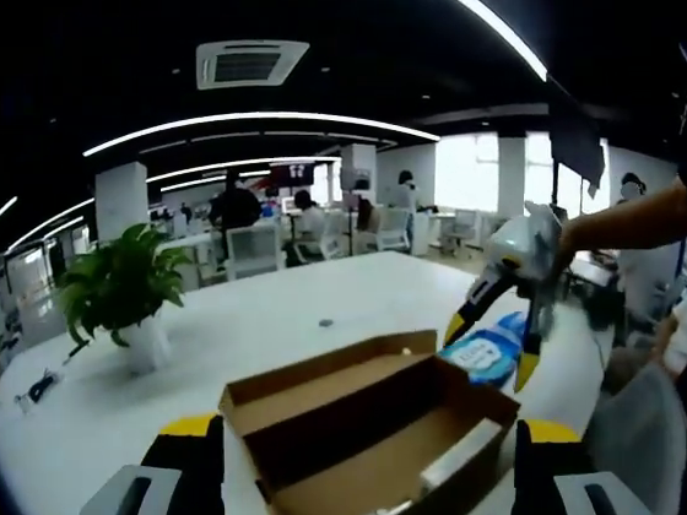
Which has the larger depth value, pixel 382,125 or pixel 326,383?
Answer: pixel 382,125
Which has the larger depth value, pixel 339,368 or pixel 308,115?
Answer: pixel 308,115
Which has the larger depth value, pixel 297,298 or pixel 564,201?
Answer: pixel 564,201
Report the point-to-point distance between pixel 564,201 and pixel 556,145.
Answer: around 144.0 inches
